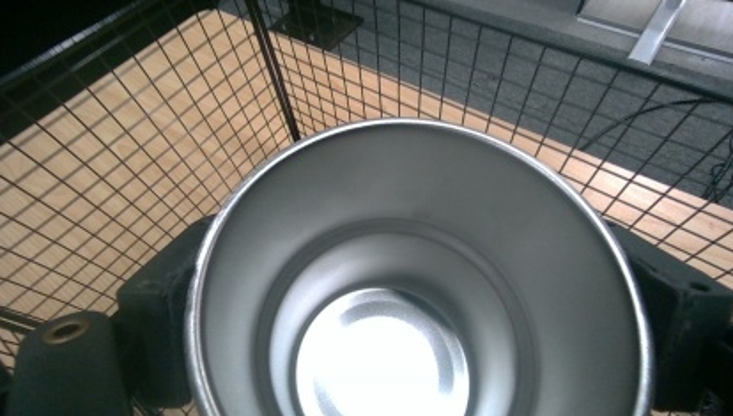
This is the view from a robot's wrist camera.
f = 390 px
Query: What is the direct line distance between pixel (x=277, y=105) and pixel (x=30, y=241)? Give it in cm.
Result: 23.3 centimeters
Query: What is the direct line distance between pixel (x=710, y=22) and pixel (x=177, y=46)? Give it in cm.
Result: 171.3 centimeters
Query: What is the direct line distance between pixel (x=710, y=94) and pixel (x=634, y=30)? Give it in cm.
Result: 159.6 centimeters
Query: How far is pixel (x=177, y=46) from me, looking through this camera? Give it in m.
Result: 0.454 meters
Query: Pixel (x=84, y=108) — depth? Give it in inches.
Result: 15.4 inches
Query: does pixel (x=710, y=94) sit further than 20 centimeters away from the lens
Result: No
